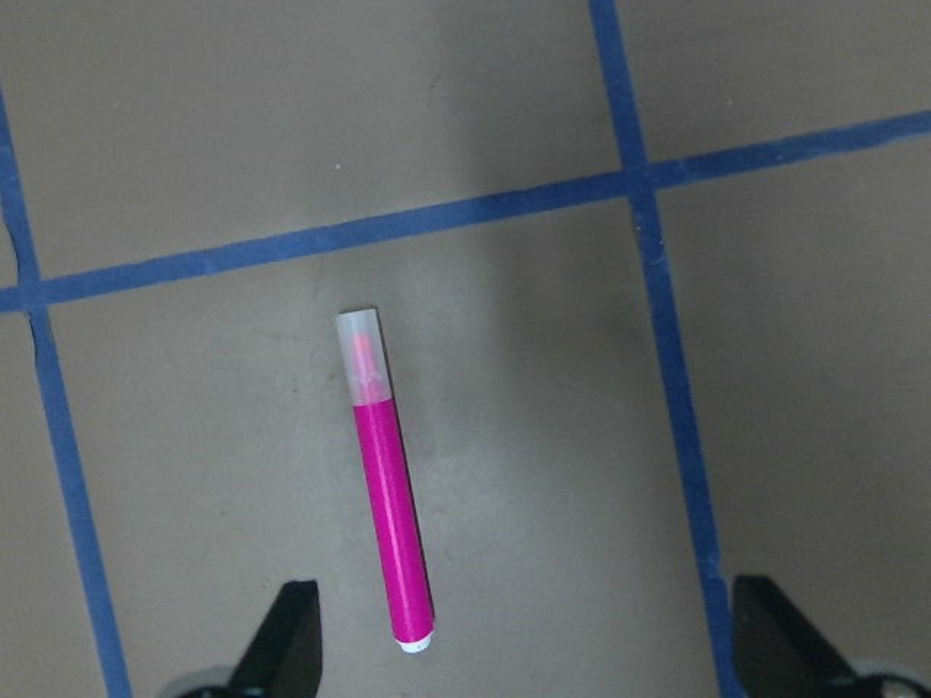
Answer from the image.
- object length the pen: 0.14m.
- depth at the pen: 0.26m.
